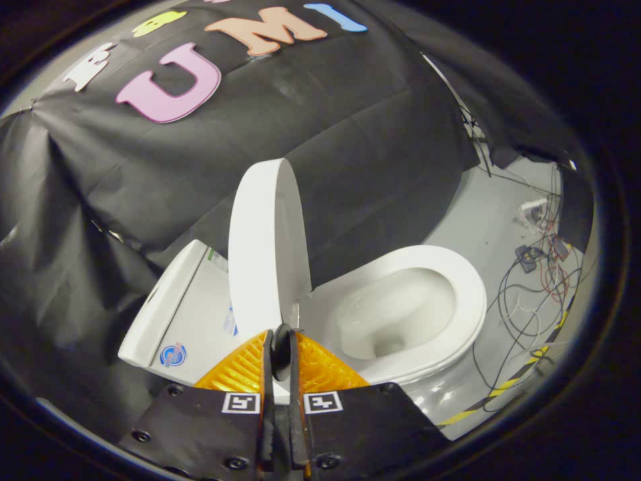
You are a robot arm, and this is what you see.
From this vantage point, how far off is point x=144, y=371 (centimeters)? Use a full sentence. In camera coordinates, point x=144, y=371 has a depth of 28.0cm.
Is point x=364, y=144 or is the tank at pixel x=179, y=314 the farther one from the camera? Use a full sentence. Of the pair point x=364, y=144 and the tank at pixel x=179, y=314, the one farther out is point x=364, y=144.
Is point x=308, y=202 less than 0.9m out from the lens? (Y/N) Y
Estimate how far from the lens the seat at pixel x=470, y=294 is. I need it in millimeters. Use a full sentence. The estimated depth of the seat at pixel x=470, y=294 from the camera is 296mm.
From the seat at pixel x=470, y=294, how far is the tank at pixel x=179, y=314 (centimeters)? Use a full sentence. The actual distance between the seat at pixel x=470, y=294 and the tank at pixel x=179, y=314 is close to 49.2cm.
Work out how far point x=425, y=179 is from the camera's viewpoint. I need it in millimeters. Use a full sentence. Measured from the camera, point x=425, y=179 is 773mm away.
